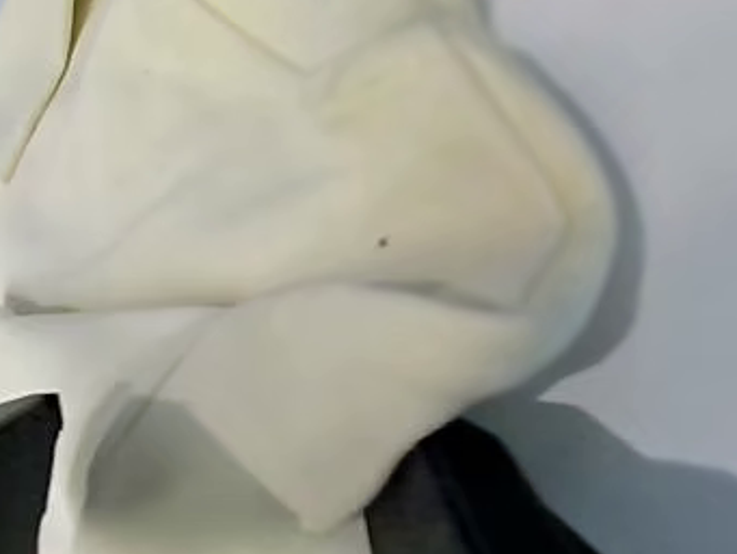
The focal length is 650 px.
- the surface at [541, 262] depth: 3.3 in
- the surface at [619, 477] / the surface at [57, 70] distance: 8.5 in
- depth to the surface at [57, 70]: 8.7 in
- estimated depth of the surface at [619, 477]: 3.0 in
- the surface at [150, 226] or the surface at [416, 72] in front: the surface at [416, 72]
- direct distance the surface at [541, 262]–the surface at [150, 226]: 3.5 in
